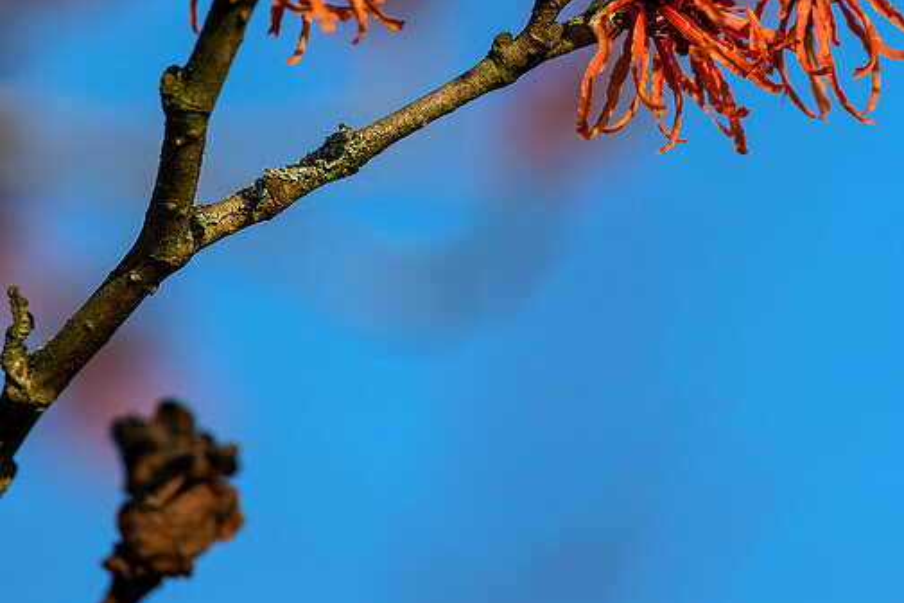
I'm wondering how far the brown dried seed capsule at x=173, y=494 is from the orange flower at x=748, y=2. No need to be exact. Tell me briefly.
Looks like 6 centimeters.
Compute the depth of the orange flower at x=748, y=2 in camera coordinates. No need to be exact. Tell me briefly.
23 centimeters or so.
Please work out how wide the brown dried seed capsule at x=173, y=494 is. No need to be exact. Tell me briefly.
Best guess: 1 centimeter.
